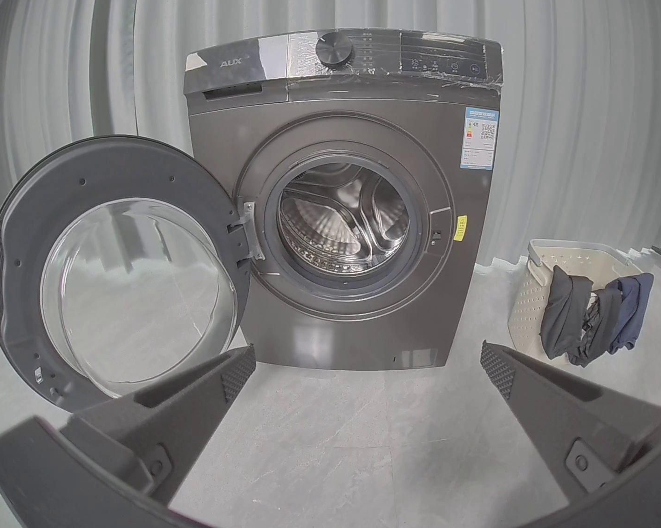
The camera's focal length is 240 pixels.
Operator: Ranking the point at (487, 80) and the point at (455, 313) by distance from the camera, which comes out farther?
Robot: The point at (455, 313).
Operator: How far is the point at (197, 230) to the point at (287, 356)?
Robot: 0.473 m.
Operator: Checking: how far is the point at (353, 415) from my camera right now?
Robot: 0.609 m.
Operator: How far from the point at (487, 80) is the point at (580, 147)?
Robot: 1.139 m.
Operator: Is the point at (580, 147) nearer the camera than the point at (197, 230) is?
Robot: No.
Operator: Based on this photo, what's the distance between the point at (490, 87) and the point at (455, 313)?
Robot: 0.505 m.
Operator: Quick one: the point at (490, 87) nearer the lens than the point at (287, 356)?
Robot: Yes.
